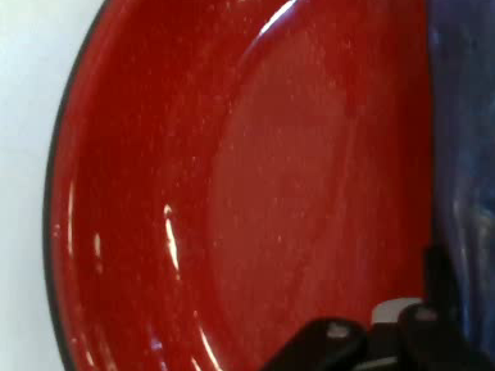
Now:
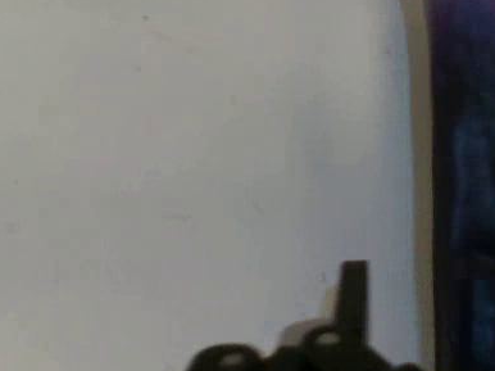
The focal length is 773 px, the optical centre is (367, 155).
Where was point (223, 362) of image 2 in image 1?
on the gripper
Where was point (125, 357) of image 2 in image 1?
out of view
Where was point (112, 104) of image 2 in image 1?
out of view
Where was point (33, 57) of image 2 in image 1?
out of view
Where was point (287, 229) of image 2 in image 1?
out of view
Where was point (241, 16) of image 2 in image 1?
out of view
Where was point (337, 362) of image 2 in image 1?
on the gripper
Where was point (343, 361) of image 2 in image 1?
on the gripper
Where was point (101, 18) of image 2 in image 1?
out of view
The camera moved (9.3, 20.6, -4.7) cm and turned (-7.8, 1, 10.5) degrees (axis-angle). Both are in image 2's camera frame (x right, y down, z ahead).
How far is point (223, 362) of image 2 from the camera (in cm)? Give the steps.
In image 1: it moves with the camera, so can't triangulate
Depth ≈ 12.4 cm
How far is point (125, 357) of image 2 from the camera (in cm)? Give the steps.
In image 1: out of view, so can't triangulate
Depth ≈ 24.5 cm
